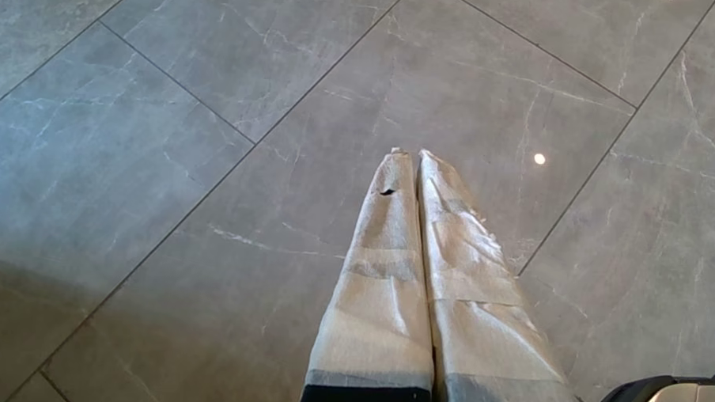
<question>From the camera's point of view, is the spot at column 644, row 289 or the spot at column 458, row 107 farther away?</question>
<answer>spot at column 458, row 107</answer>
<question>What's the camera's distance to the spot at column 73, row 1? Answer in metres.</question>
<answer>0.875</answer>
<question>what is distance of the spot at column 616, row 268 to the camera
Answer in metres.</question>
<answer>0.692</answer>
